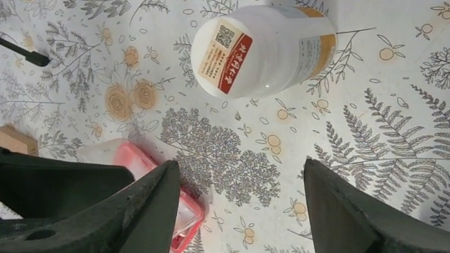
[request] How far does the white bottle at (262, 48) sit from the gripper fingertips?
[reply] about 2 in
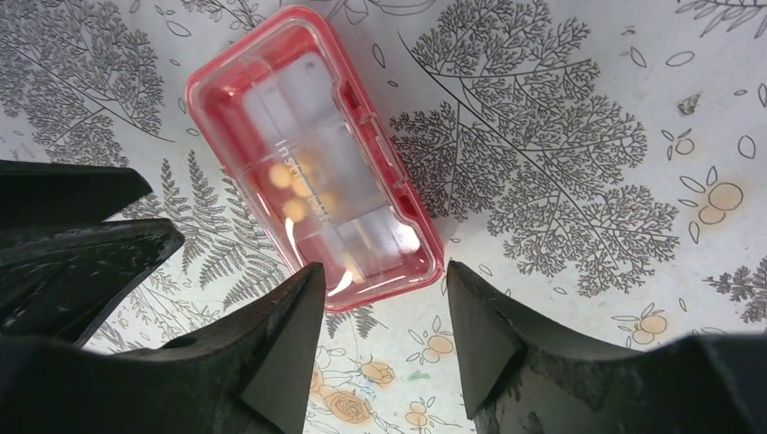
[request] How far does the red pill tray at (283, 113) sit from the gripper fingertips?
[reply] about 3 in
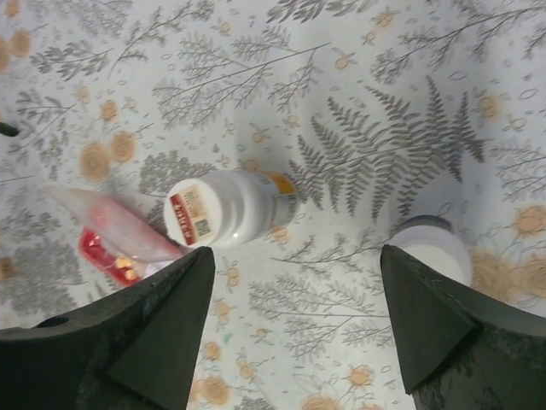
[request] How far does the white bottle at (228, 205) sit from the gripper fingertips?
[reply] about 3 in
